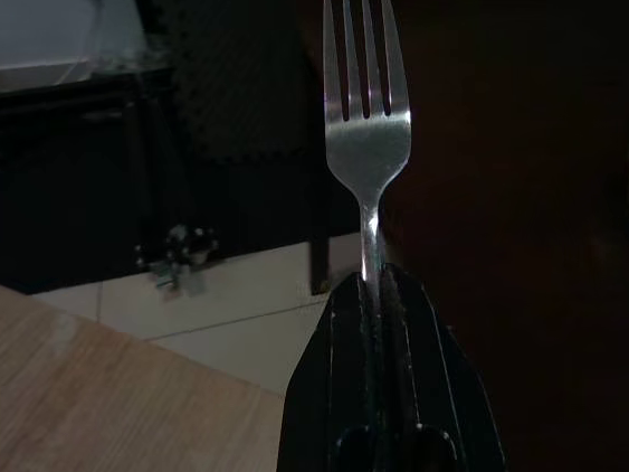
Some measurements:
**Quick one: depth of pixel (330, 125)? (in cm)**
13.1 cm

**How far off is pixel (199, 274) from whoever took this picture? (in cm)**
110.3 cm

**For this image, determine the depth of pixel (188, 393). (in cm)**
27.6 cm

